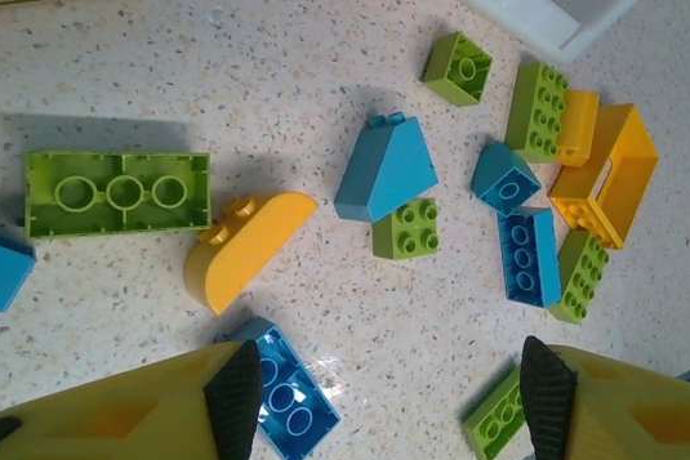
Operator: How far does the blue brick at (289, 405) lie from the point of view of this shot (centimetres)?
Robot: 23.1 centimetres
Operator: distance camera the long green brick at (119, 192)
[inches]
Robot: 7.5 inches
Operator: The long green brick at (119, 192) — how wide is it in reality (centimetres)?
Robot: 3.0 centimetres
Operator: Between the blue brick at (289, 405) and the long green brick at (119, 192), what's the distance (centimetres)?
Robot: 12.1 centimetres
